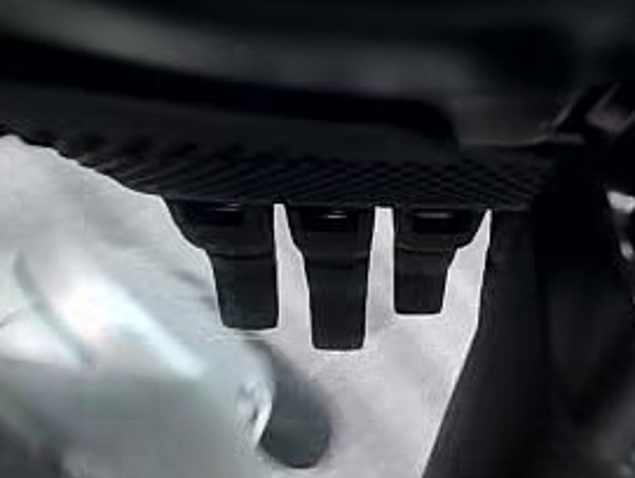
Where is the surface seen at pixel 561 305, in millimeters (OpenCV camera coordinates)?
(23, 6, 64)

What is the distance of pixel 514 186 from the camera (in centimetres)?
7.6

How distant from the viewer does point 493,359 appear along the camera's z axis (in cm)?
7.4

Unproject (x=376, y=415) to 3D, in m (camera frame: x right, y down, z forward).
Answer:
(0.047, 0.144, 0.563)

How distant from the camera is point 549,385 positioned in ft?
0.215

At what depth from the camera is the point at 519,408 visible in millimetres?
69

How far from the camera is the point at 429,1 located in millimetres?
55

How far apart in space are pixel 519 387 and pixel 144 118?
0.144ft

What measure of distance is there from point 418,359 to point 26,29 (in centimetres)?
53.7

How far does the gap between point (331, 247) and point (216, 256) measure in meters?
0.025

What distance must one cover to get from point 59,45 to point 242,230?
0.218 feet

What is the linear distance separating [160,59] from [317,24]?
1.3cm

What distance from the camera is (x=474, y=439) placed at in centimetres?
7.6

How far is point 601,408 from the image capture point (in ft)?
0.200

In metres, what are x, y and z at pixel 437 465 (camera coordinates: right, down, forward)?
(0.015, 0.028, 0.085)

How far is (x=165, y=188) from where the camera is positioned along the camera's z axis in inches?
3.58

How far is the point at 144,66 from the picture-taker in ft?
0.205
